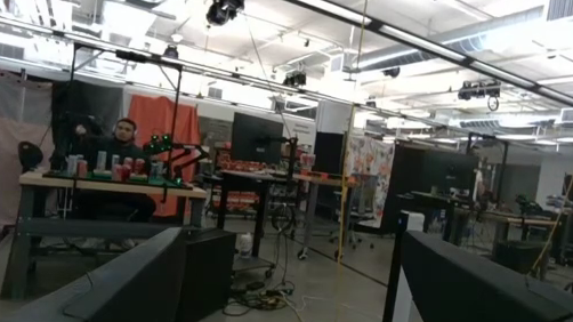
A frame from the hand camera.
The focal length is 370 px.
| person (x, y) | [126, 143] |
| camera range to the spot at pixel [509, 26] | 11.9 ft |
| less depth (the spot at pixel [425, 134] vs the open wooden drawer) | Open wooden drawer not visible |
